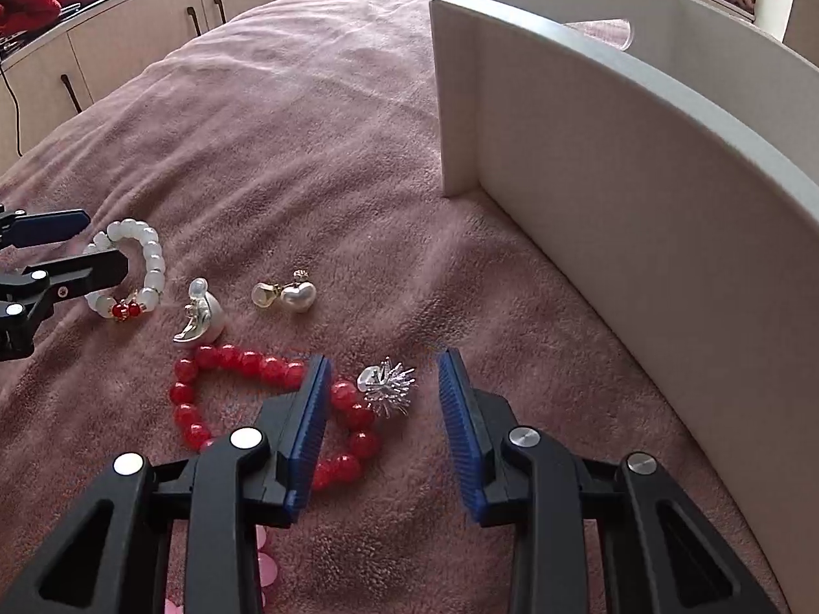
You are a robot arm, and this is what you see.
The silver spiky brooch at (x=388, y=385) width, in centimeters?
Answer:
about 1.9 cm
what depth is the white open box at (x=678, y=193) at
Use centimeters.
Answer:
about 7.5 cm
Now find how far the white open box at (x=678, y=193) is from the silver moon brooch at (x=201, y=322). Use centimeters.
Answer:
about 16.6 cm
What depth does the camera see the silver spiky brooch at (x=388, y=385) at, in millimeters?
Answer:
about 126 mm
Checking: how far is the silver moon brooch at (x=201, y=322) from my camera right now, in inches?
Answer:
about 5.8 in
